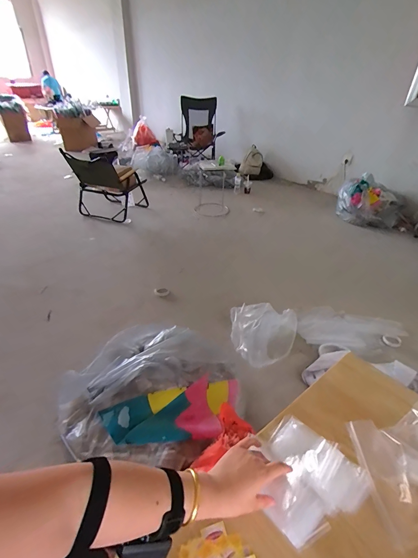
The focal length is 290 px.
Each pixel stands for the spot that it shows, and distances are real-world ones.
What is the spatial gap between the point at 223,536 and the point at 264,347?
990 mm

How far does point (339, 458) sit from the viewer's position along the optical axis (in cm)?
51.7

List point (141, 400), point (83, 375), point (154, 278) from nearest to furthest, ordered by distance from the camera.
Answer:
point (141, 400)
point (83, 375)
point (154, 278)

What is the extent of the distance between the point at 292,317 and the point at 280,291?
928 mm

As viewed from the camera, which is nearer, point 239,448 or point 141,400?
point 239,448

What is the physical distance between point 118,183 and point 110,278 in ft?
3.389

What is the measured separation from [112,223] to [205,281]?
1121 mm

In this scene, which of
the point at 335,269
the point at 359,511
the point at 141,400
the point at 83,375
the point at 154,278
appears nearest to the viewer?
the point at 359,511

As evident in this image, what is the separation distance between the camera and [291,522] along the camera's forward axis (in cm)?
46.9

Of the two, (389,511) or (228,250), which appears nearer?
(389,511)

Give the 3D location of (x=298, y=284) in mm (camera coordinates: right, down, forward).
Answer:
(718, 45, 2342)

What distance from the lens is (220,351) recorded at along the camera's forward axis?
1207mm

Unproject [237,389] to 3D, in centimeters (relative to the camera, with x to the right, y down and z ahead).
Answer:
(10.7, 41.4, 109.2)

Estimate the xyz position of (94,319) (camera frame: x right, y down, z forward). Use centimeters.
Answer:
(-75.2, 26.4, 192.2)

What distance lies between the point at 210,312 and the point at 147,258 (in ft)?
2.026

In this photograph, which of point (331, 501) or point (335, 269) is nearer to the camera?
point (331, 501)

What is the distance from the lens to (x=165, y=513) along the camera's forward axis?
363mm

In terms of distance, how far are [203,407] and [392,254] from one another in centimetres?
224.8

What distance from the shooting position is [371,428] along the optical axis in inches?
22.46

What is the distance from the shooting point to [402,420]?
60.9cm

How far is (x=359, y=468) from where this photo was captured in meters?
0.532

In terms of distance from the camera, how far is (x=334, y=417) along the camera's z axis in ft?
2.102

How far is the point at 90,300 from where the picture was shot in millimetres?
1965
